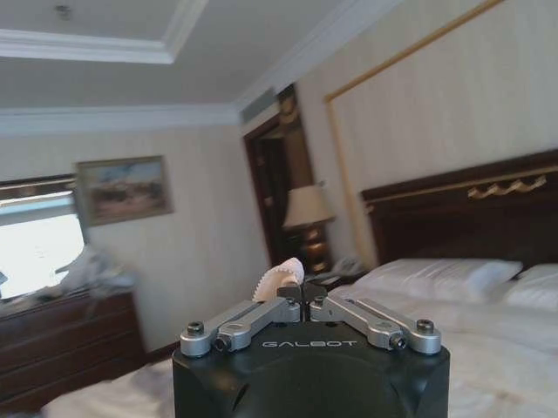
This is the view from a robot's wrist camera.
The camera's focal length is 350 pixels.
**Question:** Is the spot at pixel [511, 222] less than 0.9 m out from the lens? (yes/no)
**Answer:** no

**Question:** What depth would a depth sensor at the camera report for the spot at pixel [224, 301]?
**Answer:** about 3.74 m

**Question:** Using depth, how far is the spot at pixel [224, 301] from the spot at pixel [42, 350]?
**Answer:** about 1.69 m

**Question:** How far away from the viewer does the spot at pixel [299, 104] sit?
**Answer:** about 3.06 m

